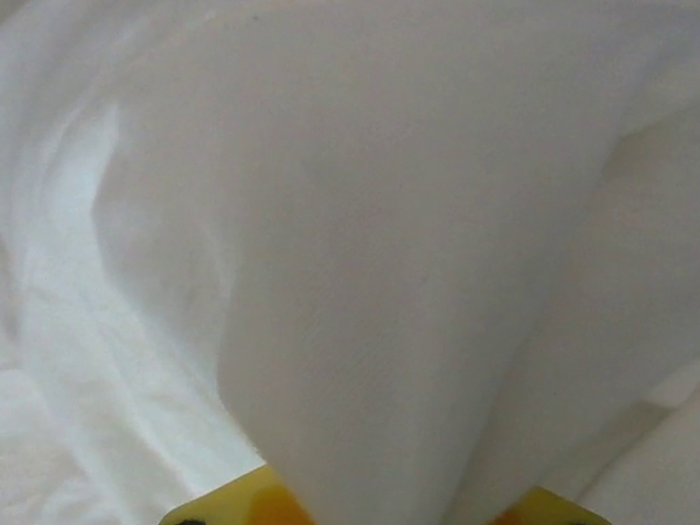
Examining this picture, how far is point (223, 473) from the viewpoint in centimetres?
23.2

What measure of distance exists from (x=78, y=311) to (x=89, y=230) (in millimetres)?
35

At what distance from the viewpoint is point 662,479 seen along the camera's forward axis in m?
0.249

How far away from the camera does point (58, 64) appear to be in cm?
21.0

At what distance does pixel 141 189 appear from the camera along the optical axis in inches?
8.34

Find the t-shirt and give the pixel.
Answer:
(395, 216)

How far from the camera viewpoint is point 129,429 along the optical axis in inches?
9.21

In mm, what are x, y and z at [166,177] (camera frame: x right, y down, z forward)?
(-71, -33, 213)

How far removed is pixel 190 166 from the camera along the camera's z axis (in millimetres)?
213

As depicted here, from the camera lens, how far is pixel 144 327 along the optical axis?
220 millimetres

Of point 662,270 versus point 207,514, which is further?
point 662,270

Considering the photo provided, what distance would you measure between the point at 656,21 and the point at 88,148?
23.4cm

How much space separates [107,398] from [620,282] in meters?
0.228

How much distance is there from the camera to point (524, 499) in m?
0.068

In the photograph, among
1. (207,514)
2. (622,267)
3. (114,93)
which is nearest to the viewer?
(207,514)

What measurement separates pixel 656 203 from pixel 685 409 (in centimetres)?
10.4

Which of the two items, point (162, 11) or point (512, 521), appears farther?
point (162, 11)

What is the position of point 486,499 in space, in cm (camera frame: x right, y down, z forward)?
(1.8, 3.2, 7.0)
